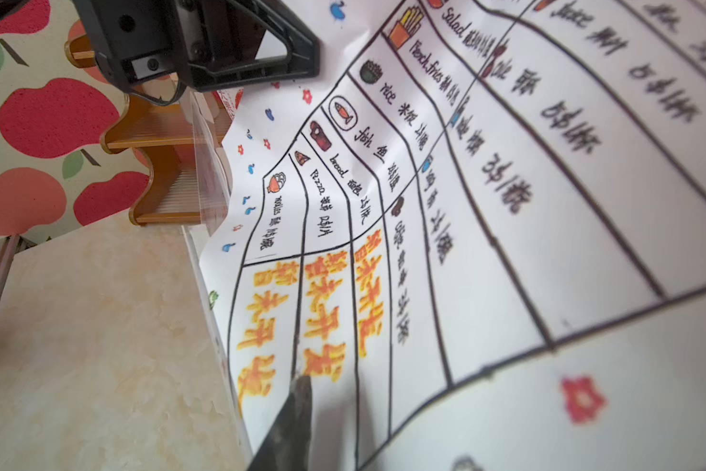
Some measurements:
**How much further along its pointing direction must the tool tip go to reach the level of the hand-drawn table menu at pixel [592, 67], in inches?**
Approx. 0.7in

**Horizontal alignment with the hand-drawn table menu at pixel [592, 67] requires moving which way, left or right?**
Right

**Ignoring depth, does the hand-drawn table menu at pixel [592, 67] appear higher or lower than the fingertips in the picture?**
Higher

